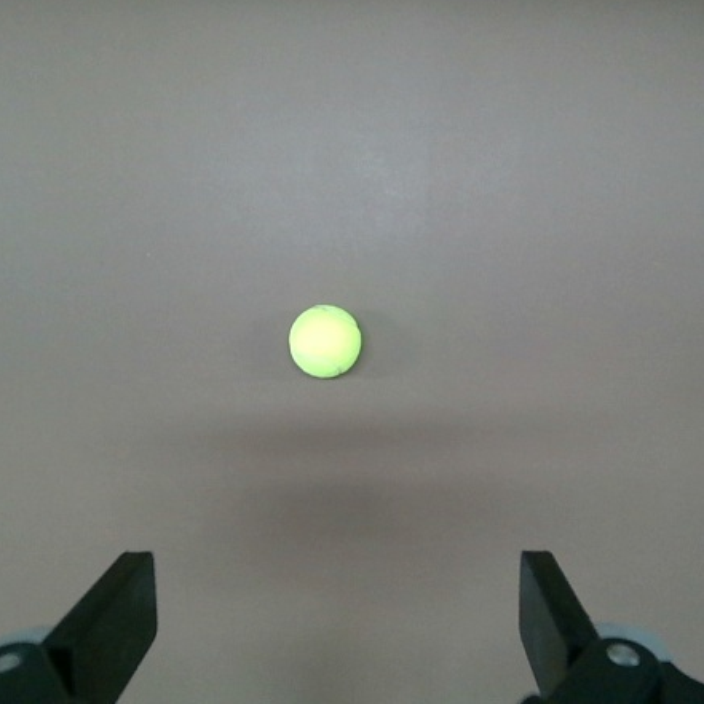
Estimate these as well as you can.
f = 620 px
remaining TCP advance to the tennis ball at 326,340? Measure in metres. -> About 0.390 m along the axis.
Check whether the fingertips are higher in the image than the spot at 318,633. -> Yes.
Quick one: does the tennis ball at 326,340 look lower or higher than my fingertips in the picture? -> The tennis ball at 326,340 is higher in the picture.
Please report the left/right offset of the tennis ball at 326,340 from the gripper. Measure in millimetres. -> Something like 37 mm to the left.
